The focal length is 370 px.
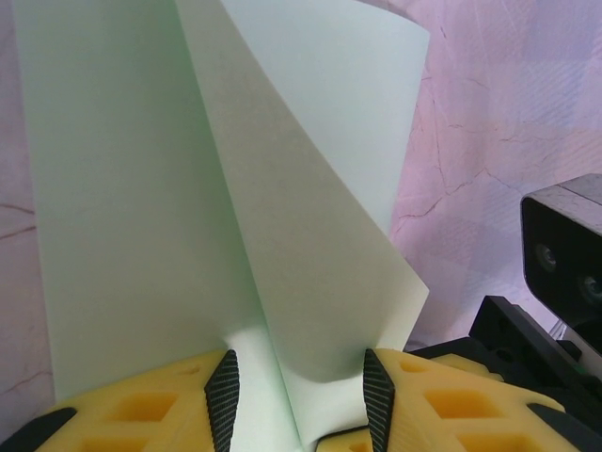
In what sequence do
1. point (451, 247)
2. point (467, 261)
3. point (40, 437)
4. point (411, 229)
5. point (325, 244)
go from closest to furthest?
point (40, 437)
point (325, 244)
point (411, 229)
point (451, 247)
point (467, 261)

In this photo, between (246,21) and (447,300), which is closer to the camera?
(246,21)

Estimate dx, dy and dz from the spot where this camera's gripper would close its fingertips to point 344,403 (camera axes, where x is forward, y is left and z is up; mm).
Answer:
(23, -15, -20)

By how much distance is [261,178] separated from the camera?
0.257 feet

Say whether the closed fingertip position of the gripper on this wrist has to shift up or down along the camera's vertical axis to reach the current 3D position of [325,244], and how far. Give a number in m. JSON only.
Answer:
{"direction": "up", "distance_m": 0.031}

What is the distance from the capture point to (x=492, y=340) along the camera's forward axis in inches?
6.08

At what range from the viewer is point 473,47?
0.426ft

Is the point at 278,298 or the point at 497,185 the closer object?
the point at 278,298

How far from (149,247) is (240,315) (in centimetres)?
3.1

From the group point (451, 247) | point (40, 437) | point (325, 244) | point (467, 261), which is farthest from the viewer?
point (467, 261)

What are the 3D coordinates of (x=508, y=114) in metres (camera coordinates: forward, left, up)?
(0.170, -0.099, 0.052)

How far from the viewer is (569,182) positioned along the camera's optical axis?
0.376 feet

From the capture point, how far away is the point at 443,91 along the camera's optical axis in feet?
0.409

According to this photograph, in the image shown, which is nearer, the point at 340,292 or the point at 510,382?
the point at 340,292

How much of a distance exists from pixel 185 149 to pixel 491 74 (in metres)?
0.134

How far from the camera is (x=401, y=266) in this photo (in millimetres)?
102

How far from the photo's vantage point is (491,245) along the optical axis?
20.9 centimetres

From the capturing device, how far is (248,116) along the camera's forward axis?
0.239 feet

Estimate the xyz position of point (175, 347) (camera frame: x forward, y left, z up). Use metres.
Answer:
(0.080, 0.026, -0.026)

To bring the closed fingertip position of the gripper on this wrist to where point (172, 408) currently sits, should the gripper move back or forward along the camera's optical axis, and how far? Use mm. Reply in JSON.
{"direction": "back", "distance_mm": 30}

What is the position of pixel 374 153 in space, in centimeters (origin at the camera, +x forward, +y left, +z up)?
(10.9, -2.3, 2.2)

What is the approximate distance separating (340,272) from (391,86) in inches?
2.17

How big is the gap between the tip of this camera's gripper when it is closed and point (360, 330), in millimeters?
21

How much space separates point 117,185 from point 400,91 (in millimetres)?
83

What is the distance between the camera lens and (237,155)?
2.93 inches

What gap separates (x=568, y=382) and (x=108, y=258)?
14.1cm
